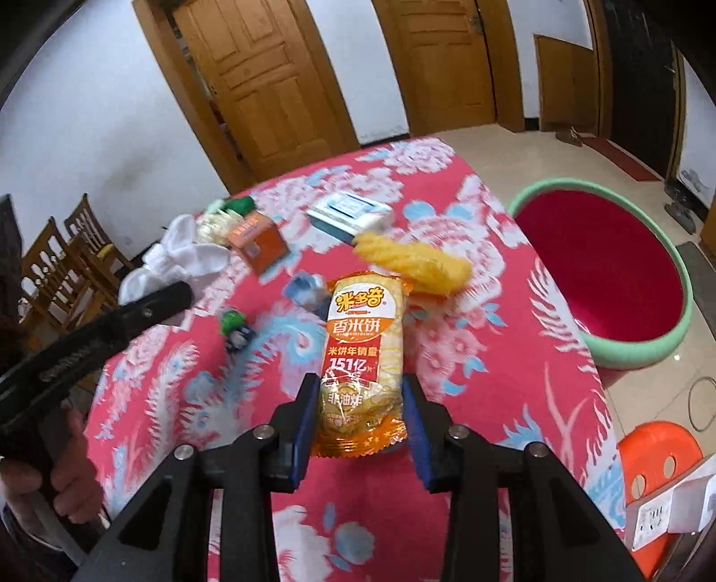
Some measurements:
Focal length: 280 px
* **the rice cracker packet width estimate:** 3.3 centimeters
* **camera range to the rice cracker packet:** 10.3 centimeters
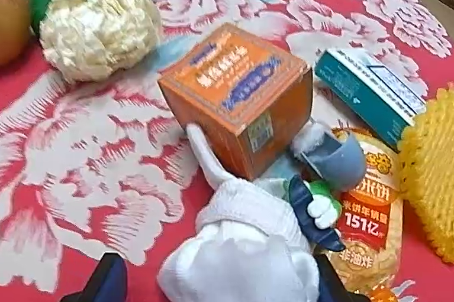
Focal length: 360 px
* **the orange box width estimate:** 5.8 centimeters
* **camera range to the orange box:** 13.7 centimeters
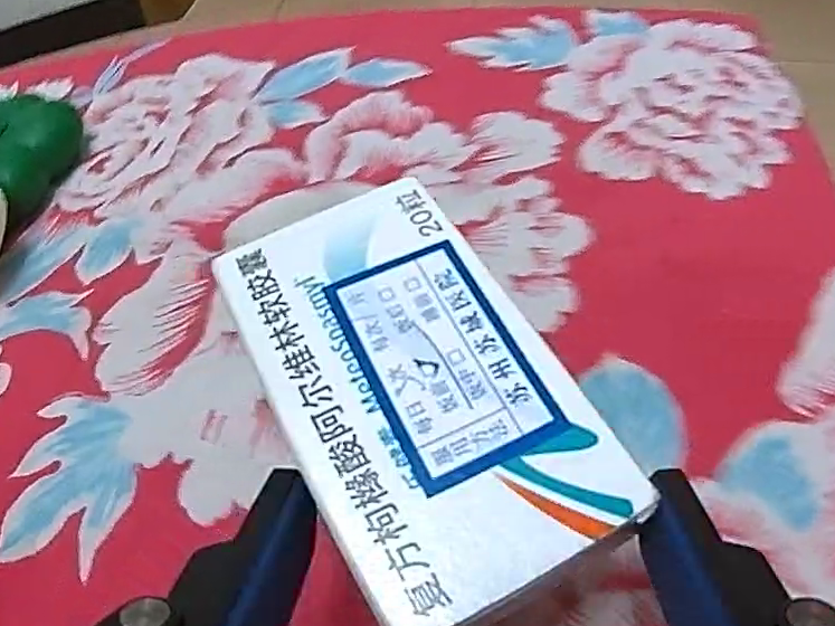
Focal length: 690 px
* **the white box width estimate:** 4.8 centimeters
* **camera range to the white box:** 11.3 centimeters
